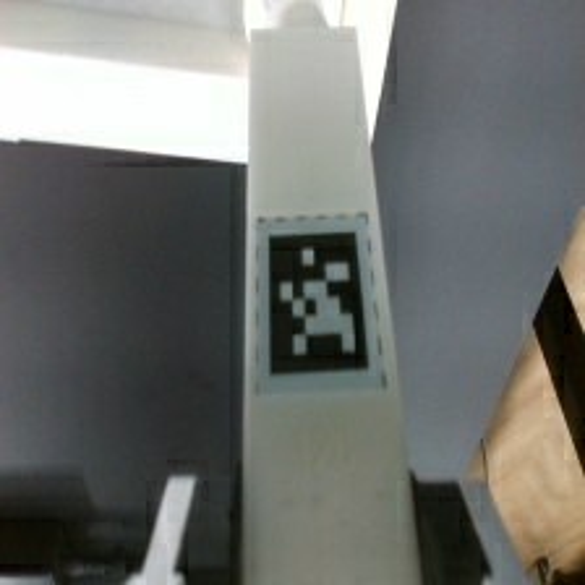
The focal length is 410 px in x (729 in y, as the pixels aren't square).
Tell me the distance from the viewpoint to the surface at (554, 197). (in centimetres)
27.3 centimetres
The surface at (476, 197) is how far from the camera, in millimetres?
268 millimetres
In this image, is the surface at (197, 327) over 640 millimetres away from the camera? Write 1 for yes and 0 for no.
0
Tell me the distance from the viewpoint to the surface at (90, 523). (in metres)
0.402 metres
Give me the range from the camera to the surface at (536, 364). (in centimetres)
170.9 centimetres
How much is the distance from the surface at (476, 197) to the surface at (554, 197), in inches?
2.1 inches
